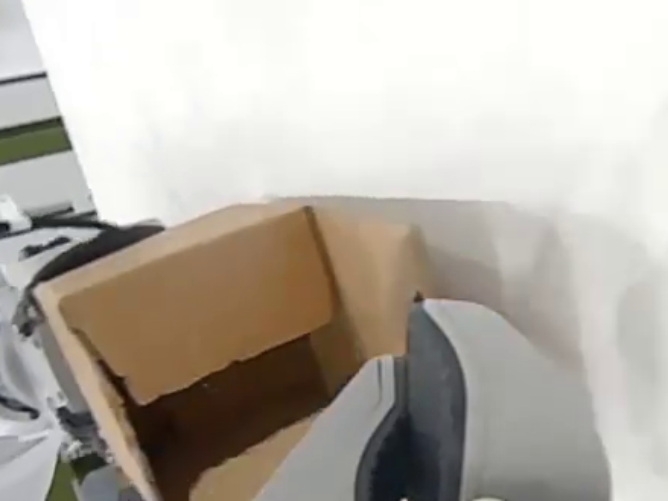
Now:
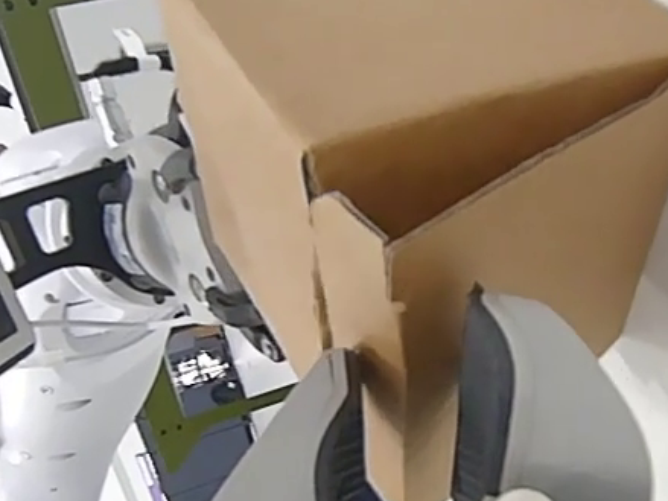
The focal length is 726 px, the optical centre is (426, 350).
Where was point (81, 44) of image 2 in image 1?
out of view
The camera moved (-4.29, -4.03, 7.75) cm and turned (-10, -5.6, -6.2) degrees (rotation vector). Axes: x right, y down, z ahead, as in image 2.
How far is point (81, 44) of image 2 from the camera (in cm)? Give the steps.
Match in image 1: out of view, so can't triangulate
Estimated depth ≈ 82.8 cm
